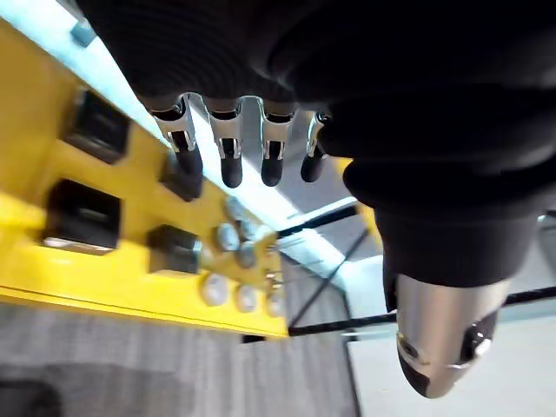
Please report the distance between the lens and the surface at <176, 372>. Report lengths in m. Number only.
0.889

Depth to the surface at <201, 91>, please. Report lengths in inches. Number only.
3.4

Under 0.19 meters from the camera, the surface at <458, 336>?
yes

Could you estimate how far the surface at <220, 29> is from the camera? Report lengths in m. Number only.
0.060

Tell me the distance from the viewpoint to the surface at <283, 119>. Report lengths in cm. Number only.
14.2

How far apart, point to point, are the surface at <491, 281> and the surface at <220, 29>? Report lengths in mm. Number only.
90

